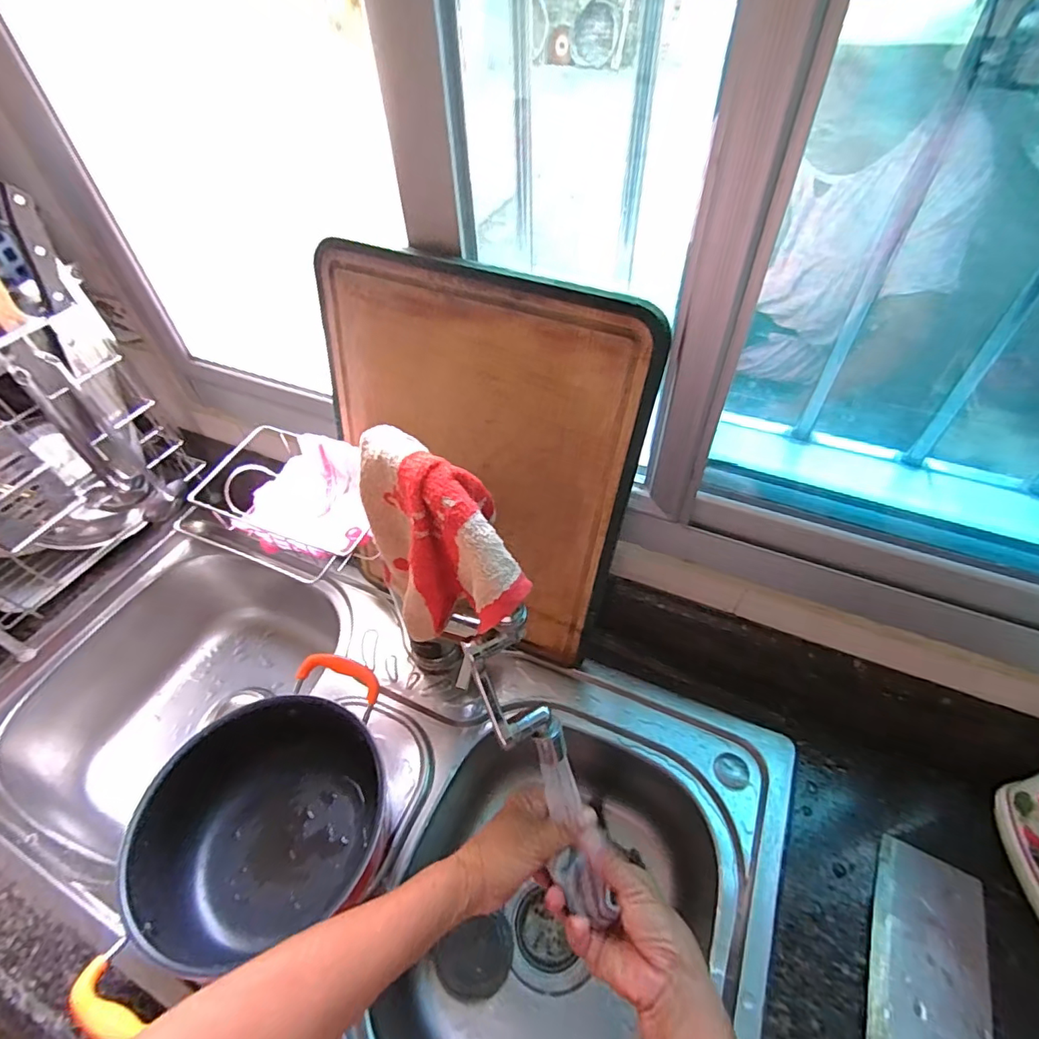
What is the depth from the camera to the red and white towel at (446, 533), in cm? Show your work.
Opposite edges: (396, 427), (480, 634)
Actual size across the line of sight ≈ 15.9 cm
Apparent size = √((480 − 396)² + (634 − 427)²) = 223 px
Focal length ≈ 530 px
Depth = focal length × actual size ÷ apparent size = 530 × 15.9 ÷ 223 = 37.8 cm
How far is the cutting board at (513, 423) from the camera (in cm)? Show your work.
Opposite edges: (640, 301), (542, 656)
Actual size across the line of sight ≈ 35.7 cm
Apparent size = √((640 − 542)² + (656 − 301)²) = 368 px
Depth = focal length × actual size ÷ apparent size = 530 × 35.7 ÷ 368 = 51.4 cm
